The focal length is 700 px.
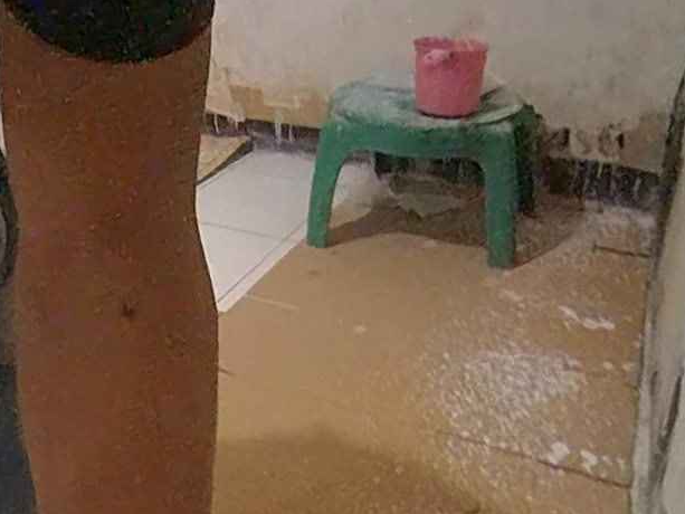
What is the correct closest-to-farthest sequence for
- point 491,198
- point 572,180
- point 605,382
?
point 605,382
point 491,198
point 572,180

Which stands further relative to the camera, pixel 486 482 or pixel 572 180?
pixel 572 180

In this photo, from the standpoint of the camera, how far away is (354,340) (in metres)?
1.094

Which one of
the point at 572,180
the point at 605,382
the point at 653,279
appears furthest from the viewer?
the point at 572,180

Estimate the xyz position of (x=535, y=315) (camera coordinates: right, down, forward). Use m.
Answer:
(0.310, 0.094, 1.131)

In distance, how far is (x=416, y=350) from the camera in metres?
1.085

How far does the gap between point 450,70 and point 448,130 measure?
0.102 meters

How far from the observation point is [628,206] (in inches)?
53.35

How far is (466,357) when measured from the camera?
1.038 meters

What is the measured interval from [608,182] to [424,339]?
0.557 meters

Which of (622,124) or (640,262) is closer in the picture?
(640,262)

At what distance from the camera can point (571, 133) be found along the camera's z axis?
143.9cm

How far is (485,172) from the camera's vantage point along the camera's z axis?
1306mm

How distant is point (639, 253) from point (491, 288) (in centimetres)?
25.5

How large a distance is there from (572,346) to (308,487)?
0.465 m

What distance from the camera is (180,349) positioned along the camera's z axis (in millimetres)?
292

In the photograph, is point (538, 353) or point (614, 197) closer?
point (538, 353)

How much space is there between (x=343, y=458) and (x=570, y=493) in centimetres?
26.9

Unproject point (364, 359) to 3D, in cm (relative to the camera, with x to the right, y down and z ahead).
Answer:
(3.3, 15.4, 105.0)

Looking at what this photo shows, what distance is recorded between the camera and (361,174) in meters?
1.503

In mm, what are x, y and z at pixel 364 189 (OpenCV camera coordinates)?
(47, -144, 1487)

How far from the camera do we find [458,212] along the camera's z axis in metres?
1.350

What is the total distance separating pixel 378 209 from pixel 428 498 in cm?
75.6
